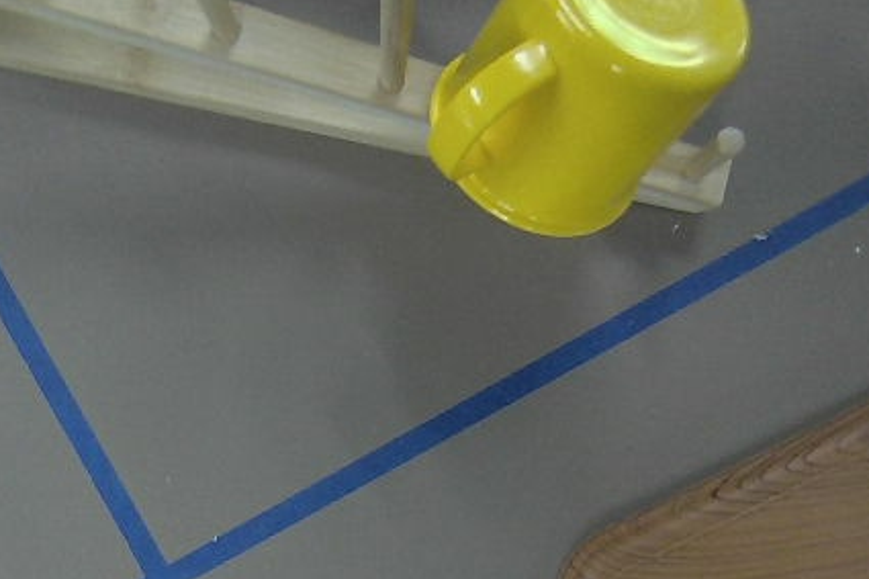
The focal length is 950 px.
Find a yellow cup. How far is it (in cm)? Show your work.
Position in the image: (618, 31)
Edges: (501, 2), (671, 140)
Span in the image = √((671 - 501)² + (140 - 2)²) = 219 px
Physical span ≈ 6.2 cm
Distance from the camera = focal length · physical span / span in the image = 950 · 6.2 / 219 = 26.9 cm
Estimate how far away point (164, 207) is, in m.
0.37
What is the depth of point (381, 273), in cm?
36.7
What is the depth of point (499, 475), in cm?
36.5
